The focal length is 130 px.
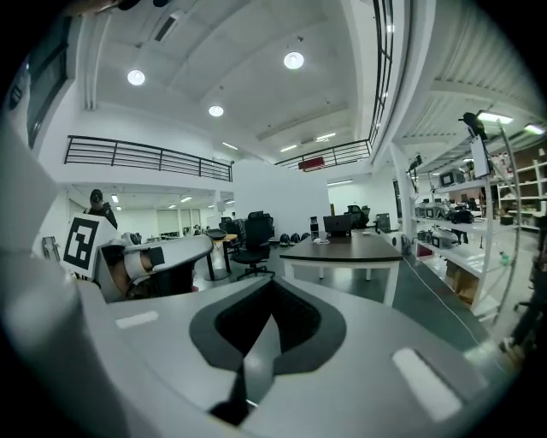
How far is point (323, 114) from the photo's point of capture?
5291 mm

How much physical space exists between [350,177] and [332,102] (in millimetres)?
3602

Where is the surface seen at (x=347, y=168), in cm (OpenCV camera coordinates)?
(279.4, -173.1, 434.5)

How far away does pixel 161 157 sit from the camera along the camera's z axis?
3.34 meters

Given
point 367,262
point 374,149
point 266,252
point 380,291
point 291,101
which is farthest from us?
point 291,101

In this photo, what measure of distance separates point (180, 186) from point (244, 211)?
2513 mm

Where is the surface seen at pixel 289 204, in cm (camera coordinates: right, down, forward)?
(52.2, -32.7, 415.7)

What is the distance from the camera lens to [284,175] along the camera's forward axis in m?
4.20

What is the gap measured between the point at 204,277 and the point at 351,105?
8.26 meters

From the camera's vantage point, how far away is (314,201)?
12.335 ft

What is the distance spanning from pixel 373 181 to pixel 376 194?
0.56 meters

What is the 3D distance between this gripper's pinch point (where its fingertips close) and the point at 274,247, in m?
4.20

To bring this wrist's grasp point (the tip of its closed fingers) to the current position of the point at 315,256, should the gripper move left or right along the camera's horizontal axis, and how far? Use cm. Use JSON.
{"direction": "right", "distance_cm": 29.2}

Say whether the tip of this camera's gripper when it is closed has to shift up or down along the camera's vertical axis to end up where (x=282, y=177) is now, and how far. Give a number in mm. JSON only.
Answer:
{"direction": "up", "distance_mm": 1306}

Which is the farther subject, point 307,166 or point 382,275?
point 307,166

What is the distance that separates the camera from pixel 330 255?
31.28 inches

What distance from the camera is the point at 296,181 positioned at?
4015 mm

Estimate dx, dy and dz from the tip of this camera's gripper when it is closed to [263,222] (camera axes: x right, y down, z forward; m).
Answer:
(-0.166, 0.090, 2.238)

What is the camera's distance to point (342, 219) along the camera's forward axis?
1322mm

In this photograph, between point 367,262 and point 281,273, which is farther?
point 281,273

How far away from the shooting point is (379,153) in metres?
2.90

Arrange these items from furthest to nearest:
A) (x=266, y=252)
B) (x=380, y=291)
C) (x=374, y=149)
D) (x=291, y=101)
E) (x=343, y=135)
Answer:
(x=343, y=135) > (x=291, y=101) > (x=374, y=149) > (x=266, y=252) > (x=380, y=291)

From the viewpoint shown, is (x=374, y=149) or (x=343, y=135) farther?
(x=343, y=135)

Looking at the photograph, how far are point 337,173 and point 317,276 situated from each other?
412.0 cm

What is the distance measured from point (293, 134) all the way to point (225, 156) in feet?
14.49

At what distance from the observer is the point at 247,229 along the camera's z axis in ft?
7.76

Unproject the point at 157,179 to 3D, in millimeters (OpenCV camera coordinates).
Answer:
(-3562, -1103, 3145)
